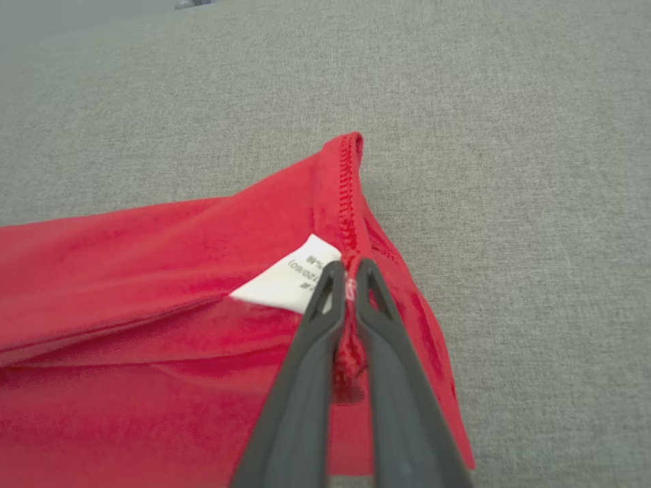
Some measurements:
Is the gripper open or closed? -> Closed on red fabric
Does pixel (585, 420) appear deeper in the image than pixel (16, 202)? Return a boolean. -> False
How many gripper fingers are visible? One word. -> Two
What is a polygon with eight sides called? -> A polygon with eight sides is called an octagon.
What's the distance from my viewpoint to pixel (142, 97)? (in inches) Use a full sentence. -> The camera sees pixel (142, 97) at a depth of 9.1in.
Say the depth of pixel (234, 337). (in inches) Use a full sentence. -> The distance from the camera to pixel (234, 337) is 5.4in.
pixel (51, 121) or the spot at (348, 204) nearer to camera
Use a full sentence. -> In the depth comparison of pixel (51, 121) and the spot at (348, 204), the closer one is the spot at (348, 204).
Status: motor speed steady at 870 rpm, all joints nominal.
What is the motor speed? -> 870 rpm
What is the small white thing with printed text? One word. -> Tag
